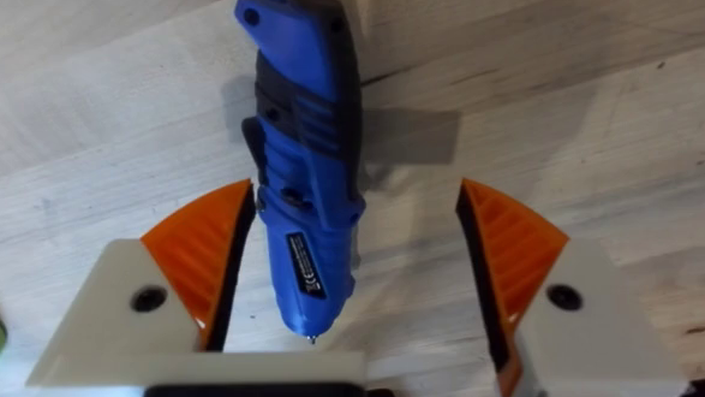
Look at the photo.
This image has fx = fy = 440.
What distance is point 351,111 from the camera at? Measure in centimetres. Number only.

20.1

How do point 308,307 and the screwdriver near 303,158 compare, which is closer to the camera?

screwdriver near 303,158

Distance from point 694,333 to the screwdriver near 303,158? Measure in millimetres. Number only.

352

